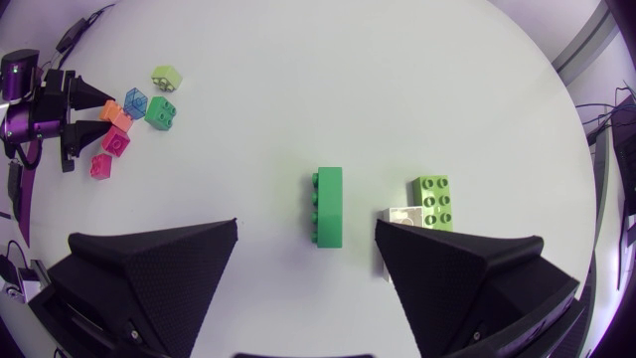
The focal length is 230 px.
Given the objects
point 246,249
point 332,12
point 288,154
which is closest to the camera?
point 246,249

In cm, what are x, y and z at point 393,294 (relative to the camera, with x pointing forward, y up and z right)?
(17.3, -11.6, 7.6)

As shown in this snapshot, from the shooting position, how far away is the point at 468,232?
0.18 meters

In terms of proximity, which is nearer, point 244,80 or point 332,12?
point 244,80

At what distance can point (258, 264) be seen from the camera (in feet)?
0.62

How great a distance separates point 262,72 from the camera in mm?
245

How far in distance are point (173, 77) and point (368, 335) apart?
0.36 m

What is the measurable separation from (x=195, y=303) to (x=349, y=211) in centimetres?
15.2

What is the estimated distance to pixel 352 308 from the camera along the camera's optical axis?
172 mm

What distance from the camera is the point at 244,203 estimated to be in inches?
8.05

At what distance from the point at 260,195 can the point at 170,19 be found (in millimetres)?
405

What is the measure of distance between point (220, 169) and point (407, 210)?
0.18 meters

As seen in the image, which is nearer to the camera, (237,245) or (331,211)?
(331,211)

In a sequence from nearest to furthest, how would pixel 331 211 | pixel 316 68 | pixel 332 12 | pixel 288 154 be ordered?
pixel 331 211
pixel 288 154
pixel 316 68
pixel 332 12

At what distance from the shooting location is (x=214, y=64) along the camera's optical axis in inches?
10.11

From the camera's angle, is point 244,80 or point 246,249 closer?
point 246,249

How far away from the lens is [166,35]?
294mm

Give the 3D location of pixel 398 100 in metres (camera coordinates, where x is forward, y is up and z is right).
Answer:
(0.224, 0.072, 0.097)

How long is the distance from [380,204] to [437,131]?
103 mm

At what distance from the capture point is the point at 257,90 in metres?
0.24

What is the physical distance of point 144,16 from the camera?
0.34m

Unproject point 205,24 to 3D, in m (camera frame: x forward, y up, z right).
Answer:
(0.288, 0.234, -0.171)

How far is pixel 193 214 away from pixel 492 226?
0.32 metres
